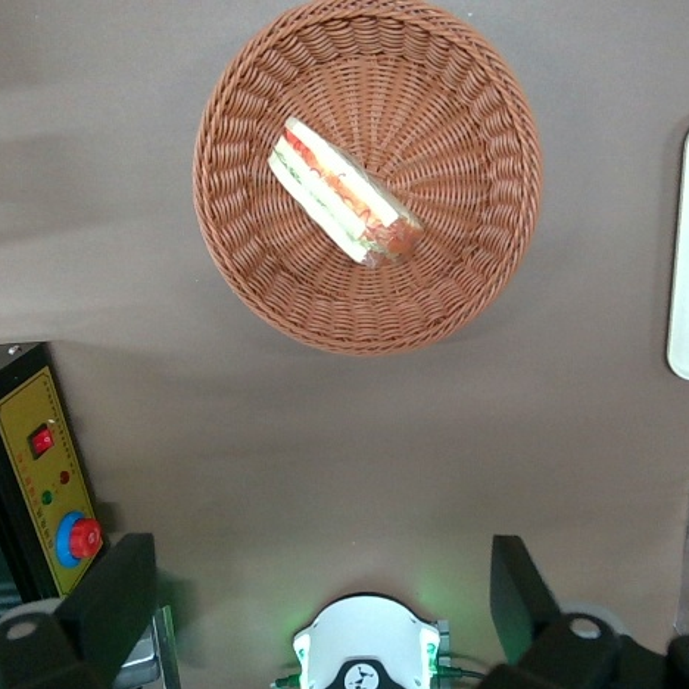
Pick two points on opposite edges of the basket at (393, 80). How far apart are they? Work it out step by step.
True size ≈ 29.0 cm
Opposite edges: (193, 177), (539, 177)
Apparent size = 539 - 193 = 346 px
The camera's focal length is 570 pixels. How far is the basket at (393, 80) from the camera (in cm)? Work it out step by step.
Depth = focal length * true size / apparent size = 570 * 29.0 / 346 = 47.8 cm
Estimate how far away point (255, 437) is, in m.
0.635
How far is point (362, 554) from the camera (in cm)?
69.3
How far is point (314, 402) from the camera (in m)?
0.617
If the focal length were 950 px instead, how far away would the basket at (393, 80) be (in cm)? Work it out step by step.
Depth = focal length * true size / apparent size = 950 * 29.0 / 346 = 79.6 cm
